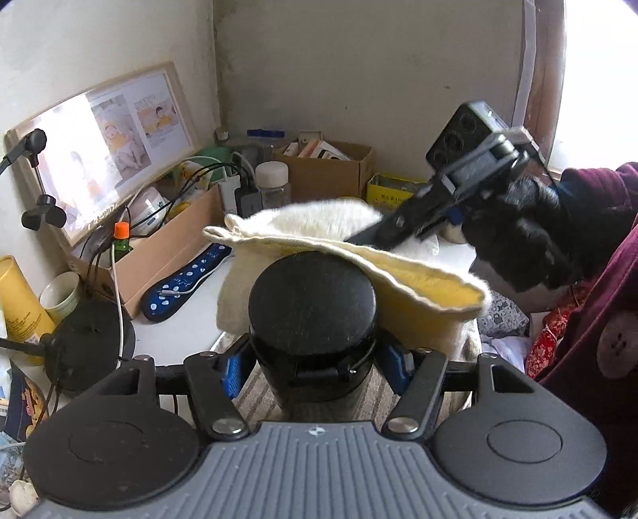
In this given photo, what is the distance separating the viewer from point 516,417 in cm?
5.3

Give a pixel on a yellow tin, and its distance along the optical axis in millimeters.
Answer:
[393,192], 572 millimeters

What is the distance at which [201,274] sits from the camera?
461 millimetres

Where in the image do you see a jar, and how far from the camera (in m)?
(273, 184), 0.569 m

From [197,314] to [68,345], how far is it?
20.8 centimetres

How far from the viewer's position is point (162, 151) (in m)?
0.515

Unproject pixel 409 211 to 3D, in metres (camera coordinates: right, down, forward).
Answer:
(0.054, -0.032, 0.165)

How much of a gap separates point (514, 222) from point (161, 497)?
0.246m

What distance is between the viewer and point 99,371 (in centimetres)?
28.4

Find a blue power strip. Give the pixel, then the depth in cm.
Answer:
[188,280], 44.6 cm

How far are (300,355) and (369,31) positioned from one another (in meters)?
0.649

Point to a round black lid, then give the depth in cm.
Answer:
(313,296), 12.2 cm

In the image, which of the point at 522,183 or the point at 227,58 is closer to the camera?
the point at 522,183

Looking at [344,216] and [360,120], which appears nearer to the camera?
[344,216]

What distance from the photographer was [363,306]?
0.379 ft

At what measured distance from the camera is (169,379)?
3.51 inches

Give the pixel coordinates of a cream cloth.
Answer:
(319, 224)

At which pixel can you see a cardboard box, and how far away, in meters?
[172, 248], 0.447 meters

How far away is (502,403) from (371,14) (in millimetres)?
679

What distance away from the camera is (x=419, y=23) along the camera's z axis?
1.401 feet

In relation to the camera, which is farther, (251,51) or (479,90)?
(251,51)

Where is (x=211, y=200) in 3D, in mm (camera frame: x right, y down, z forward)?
(-192, -122, 520)

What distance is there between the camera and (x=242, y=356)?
0.112 metres
